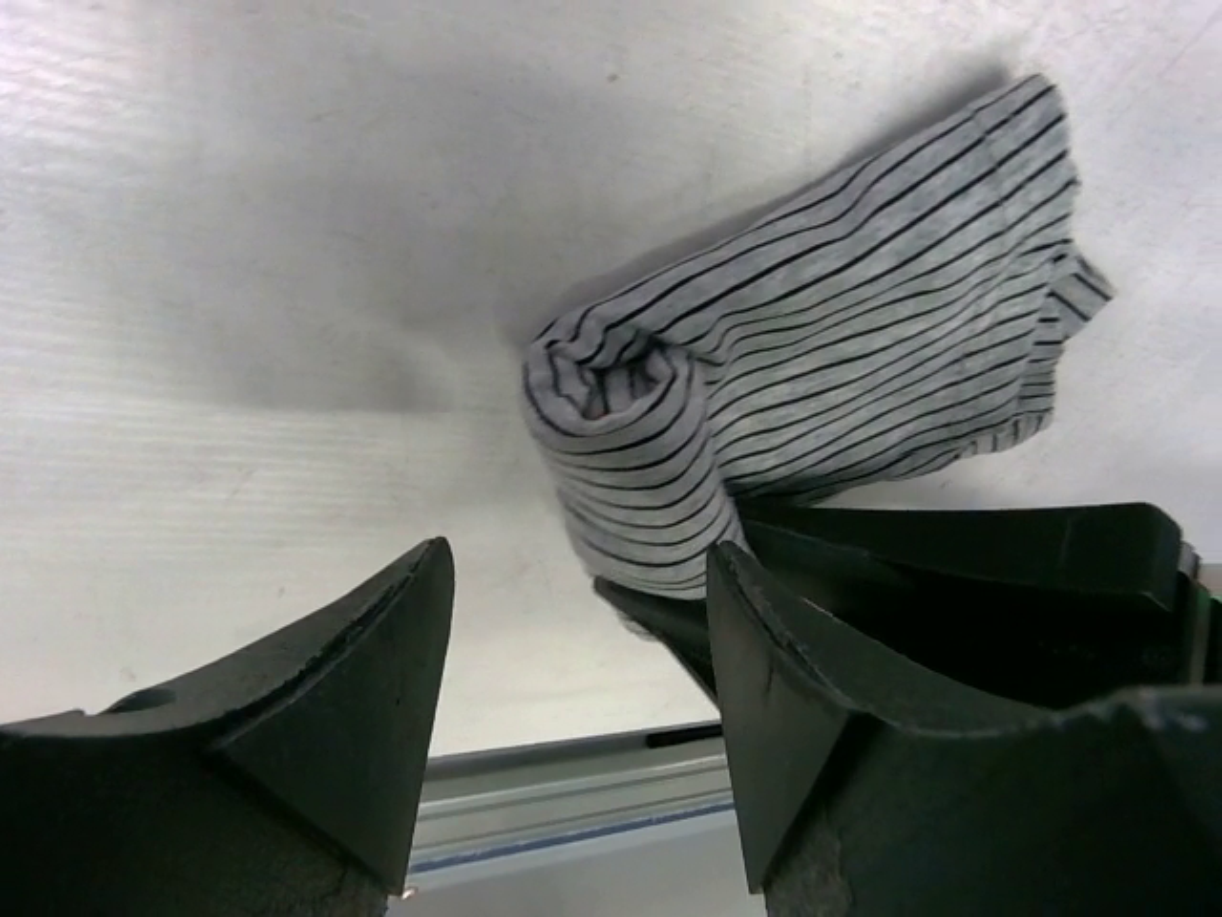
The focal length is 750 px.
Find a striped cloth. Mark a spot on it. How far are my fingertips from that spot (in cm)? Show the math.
Where the fingertips would meet: at (581, 553), depth ≈ 14.9 cm
Striped cloth: at (871, 335), depth ≈ 18.5 cm
Ahead = object depth - fingertip depth = 18.5 - 14.9 = 3.6 cm
Right of the fingertips ≈ 7.0 cm
Down from the fingertips ≈ -5.0 cm
Straight-line distance = √(ahead² + right² + down²) = √(3.6² + 7.0² + (-5.0)²) = 9.3 cm
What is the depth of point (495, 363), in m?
0.171
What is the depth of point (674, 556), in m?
0.179
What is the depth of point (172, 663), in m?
0.204
